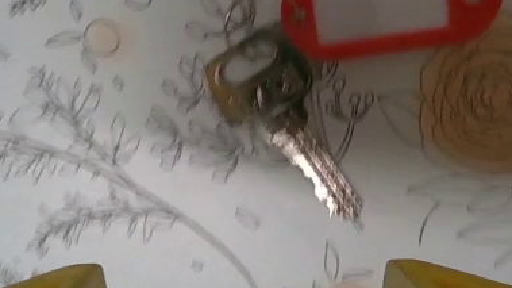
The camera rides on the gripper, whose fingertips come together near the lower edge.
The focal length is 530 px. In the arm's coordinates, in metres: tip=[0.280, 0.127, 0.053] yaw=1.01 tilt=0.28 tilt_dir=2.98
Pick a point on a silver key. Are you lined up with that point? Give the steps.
Silver key: pixel (266, 99)
Where the gripper would land: (261, 194)
Offset right in the image ≈ 0.001 m
Offset up in the image ≈ 0.025 m
Image right, in the arm's axes = (cos(yaw), sin(yaw)) = (cos(1.01), sin(1.01)) = (0.532, 0.847)
Image up, in the arm's axes = (-sin(yaw), cos(yaw)) = (-0.847, 0.532)
Move = offset right * image right + offset up * image up = 0.001 * (0.532, 0.847) + 0.025 * (-0.847, 0.532) = (-0.021, 0.014) m
Goal = tip + move = (0.280, 0.127) + (-0.021, 0.014) = (0.259, 0.141) m
Distance to move = sqrt((-0.021)^2 + 0.014^2) = 0.025 m
Lined up (within 0.02 m)? 0.025 >= 0.02, so no
